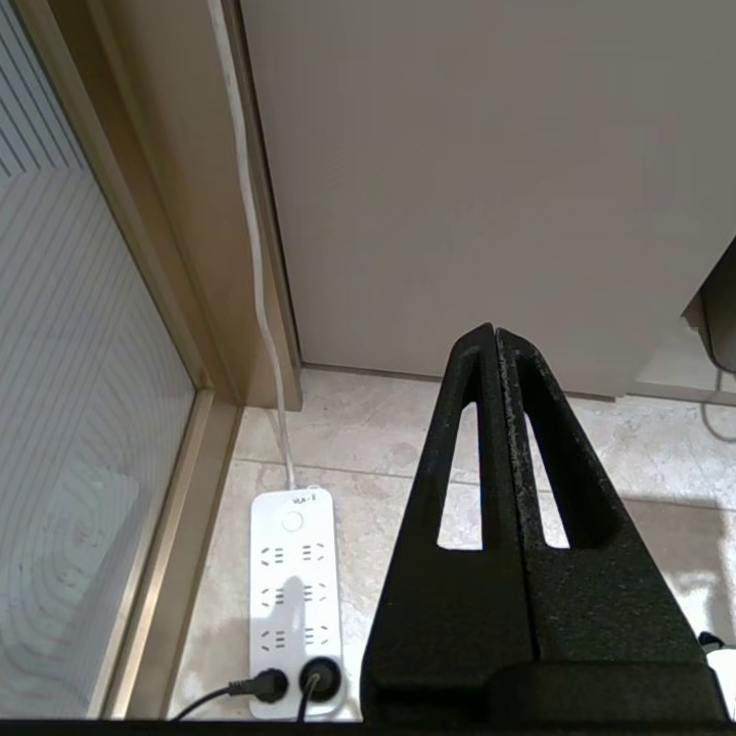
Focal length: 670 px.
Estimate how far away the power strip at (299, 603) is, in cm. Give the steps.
True size ≈ 9.2 cm
Edge pixels: (249, 603), (338, 603)
Size in the image = 338 − 249 = 89 px
Depth = focal length × true size ÷ size in the image = 670 × 9.2 ÷ 89 = 69.3 cm
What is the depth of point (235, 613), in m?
0.709
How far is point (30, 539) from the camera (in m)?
0.408
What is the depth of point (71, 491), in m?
0.454
